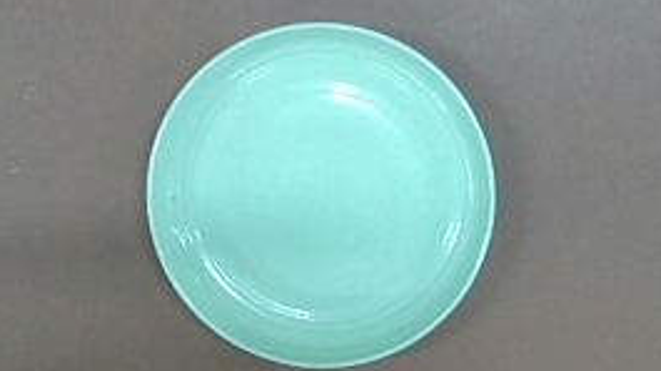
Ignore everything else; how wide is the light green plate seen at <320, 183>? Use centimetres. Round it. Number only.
20
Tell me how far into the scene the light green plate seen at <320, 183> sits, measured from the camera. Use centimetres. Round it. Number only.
57
